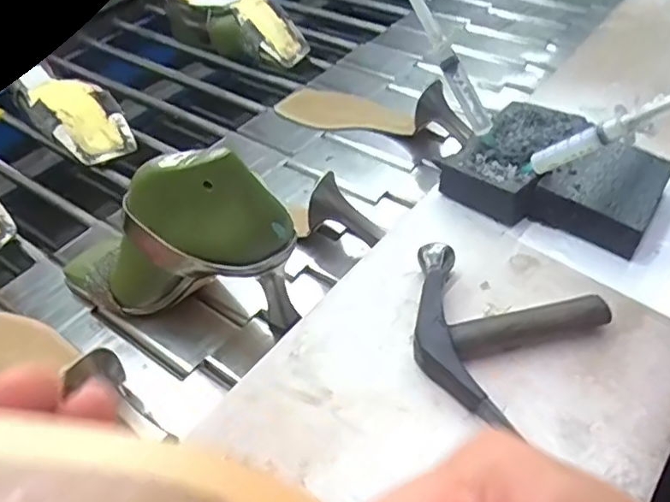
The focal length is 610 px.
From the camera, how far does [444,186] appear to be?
0.517m

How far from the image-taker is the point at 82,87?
728mm

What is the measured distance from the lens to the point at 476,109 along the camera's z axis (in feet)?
1.666

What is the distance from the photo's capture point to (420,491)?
0.174 metres

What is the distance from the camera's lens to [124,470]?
15.4 centimetres

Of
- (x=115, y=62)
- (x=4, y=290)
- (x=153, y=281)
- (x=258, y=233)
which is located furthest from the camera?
(x=115, y=62)

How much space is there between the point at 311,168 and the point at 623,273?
352mm

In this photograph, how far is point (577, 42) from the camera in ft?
2.646

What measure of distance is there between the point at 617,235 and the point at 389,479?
0.826 ft

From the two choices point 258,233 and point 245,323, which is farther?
point 245,323

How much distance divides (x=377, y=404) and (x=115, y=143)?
48.4 centimetres

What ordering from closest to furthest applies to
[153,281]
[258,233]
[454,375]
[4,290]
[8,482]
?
1. [8,482]
2. [454,375]
3. [258,233]
4. [153,281]
5. [4,290]

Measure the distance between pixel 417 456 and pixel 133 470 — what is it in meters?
0.237

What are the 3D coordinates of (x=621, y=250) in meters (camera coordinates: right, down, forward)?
(0.218, -0.001, 0.454)

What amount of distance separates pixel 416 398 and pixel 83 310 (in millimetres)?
325

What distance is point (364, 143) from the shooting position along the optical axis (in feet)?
2.298

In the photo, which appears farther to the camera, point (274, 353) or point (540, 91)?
point (540, 91)

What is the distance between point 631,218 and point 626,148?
0.081m

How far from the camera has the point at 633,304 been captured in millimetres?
421

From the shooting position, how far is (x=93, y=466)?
0.153 m

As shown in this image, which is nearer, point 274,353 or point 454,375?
point 454,375

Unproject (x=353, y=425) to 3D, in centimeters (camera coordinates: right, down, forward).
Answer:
(1.2, 10.9, 37.6)

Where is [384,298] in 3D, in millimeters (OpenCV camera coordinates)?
(38, 36, 458)
